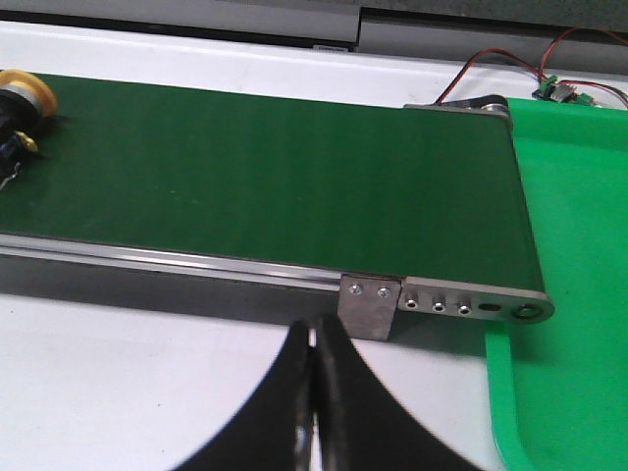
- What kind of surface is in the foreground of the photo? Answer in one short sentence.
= It is a plain, white, flat surface.
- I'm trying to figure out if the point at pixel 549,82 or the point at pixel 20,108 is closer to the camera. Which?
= point at pixel 20,108
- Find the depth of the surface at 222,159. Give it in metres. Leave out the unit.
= 0.319
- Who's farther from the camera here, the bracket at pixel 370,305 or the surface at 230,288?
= surface at 230,288
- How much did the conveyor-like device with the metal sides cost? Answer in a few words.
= Can't tell from the photo.
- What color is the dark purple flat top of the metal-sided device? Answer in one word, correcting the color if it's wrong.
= Green
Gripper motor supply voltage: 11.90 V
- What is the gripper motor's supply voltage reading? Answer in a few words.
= 11.90 V
